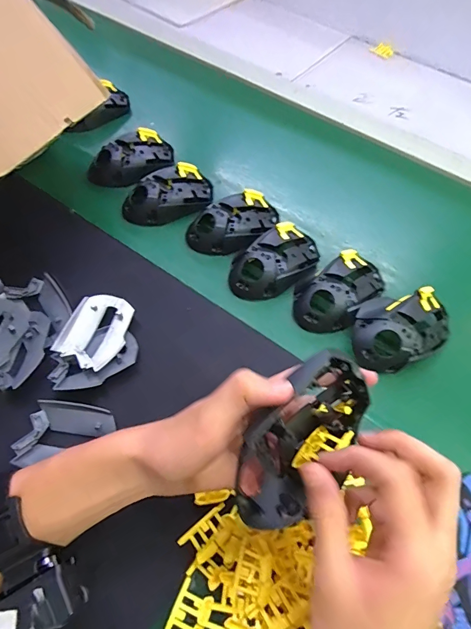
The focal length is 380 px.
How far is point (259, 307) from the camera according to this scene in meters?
0.436

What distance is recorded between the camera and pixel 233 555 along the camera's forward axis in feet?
0.943

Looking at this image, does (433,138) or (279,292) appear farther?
(433,138)

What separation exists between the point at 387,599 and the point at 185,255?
379 mm

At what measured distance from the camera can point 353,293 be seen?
0.413m

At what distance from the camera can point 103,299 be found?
0.398 metres

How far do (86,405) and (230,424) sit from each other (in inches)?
7.17

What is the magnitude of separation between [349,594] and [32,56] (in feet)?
2.196

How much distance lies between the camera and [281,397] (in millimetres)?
224

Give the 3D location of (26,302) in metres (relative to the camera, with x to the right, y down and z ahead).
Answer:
(-0.220, -0.013, 0.406)

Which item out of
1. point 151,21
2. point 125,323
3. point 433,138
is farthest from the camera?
point 151,21

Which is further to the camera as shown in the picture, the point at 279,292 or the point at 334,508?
the point at 279,292

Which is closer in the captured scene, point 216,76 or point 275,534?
point 275,534

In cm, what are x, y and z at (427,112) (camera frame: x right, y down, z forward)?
(33.4, -35.2, 67.0)

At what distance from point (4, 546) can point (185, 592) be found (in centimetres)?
13.4

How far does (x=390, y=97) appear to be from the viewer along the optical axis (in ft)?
2.259

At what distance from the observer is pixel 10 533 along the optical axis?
247 mm

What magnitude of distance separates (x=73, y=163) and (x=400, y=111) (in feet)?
1.776

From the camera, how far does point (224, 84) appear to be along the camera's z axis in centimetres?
73.4

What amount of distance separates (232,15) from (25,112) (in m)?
0.620

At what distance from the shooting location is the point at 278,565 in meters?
0.289

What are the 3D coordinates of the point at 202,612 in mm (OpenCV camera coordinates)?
(-25, 218, 283)

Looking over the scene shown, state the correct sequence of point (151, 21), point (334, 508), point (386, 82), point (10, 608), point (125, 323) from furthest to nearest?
point (151, 21)
point (386, 82)
point (125, 323)
point (10, 608)
point (334, 508)
